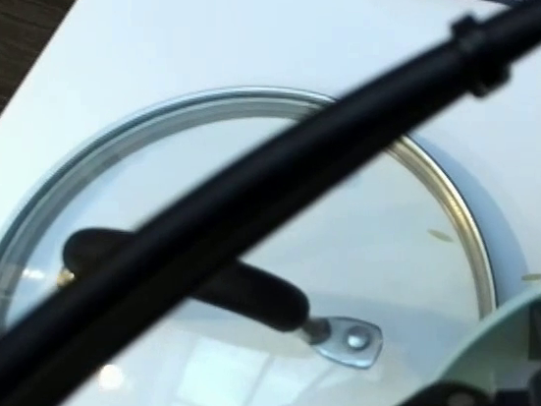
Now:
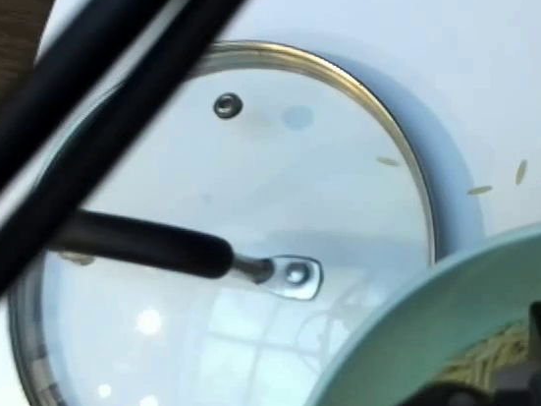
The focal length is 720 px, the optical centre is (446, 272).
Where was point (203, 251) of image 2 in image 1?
[279, 299]
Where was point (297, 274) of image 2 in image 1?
[356, 339]
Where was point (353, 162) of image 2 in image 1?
[403, 231]
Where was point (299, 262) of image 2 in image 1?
[362, 327]
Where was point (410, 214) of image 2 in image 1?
[461, 293]
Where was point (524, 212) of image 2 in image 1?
out of view
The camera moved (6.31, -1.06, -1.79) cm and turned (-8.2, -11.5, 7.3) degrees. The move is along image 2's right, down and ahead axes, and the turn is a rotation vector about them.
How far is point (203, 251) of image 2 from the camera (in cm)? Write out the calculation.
Match in image 1: (279, 299)
Lens distortion: small
Without the rotation = (279, 299) rotated by (8.2, 11.5, -7.3) degrees = (424, 208)
Parallax in x = 424 - 203 = 221 px
Pixels from centre = 424 - 446 = -22 px
Depth = (focal length · move right - pixels from centre · move ahead) / parallax = (720 · 6.31 - (-22) · (-1.79)) / 221 = (4543.2 - 39.38) / 221 = 4503.82 / 221 = 20.4 cm
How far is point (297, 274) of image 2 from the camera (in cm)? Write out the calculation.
Match in image 1: (356, 339)
Lens distortion: small
Without the rotation = (356, 339) rotated by (8.2, 11.5, -7.3) degrees = (504, 237)
Parallax in x = 504 - 297 = 207 px
Pixels from centre = 504 - 446 = 58 px
Depth = (focal length · move right - pixels from centre · move ahead) / parallax = (720 · 6.31 - 58 · (-1.79)) / 207 = (4543.2 - (-103.82)) / 207 = 4647.02 / 207 = 22.4 cm
